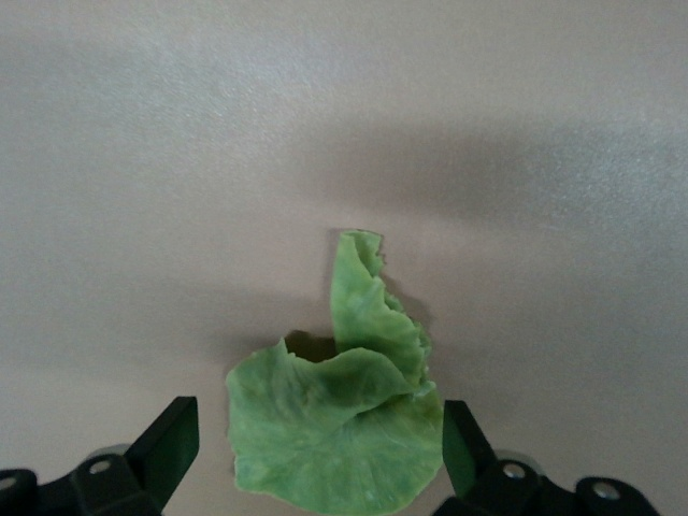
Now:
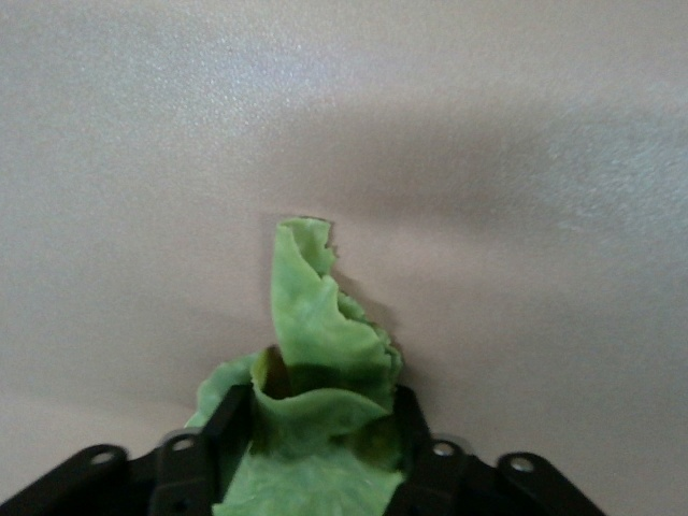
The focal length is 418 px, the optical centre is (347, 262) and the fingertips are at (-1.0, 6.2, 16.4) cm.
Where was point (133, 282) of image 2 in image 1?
[206, 278]
